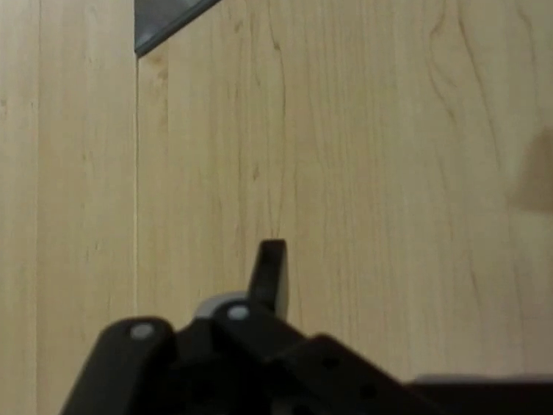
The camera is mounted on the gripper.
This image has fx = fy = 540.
Say whether the spot at (196, 48) sits closer to the lens than the spot at (488, 49) does.
A) Yes
B) No
Answer:
B
I need to know: is the spot at (55, 268) over 0.3 m from the camera?
A) No
B) Yes
Answer:
B
Guess how far the spot at (308, 317) is from the lens.
A) 0.12 m
B) 0.25 m
Answer:
B
The spot at (449, 49) further away than the spot at (529, 182)?
A) No
B) Yes
Answer:
B
Estimate the distance from the camera to the spot at (391, 189).
A) 0.33 m
B) 0.21 m
C) 0.52 m
Answer:
B
